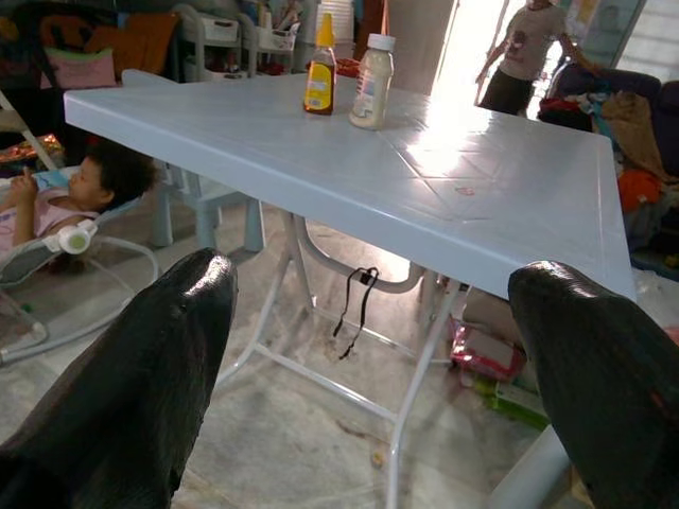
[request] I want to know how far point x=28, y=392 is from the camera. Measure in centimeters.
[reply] 98.8 cm
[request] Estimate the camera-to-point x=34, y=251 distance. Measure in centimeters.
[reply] 103.2 cm
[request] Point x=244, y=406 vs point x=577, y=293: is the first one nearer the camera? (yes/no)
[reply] no
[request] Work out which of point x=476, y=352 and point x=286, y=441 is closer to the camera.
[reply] point x=286, y=441
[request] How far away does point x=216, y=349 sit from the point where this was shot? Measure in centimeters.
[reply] 8.9 cm
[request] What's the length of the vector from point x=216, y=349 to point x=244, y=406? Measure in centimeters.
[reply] 103.9 cm
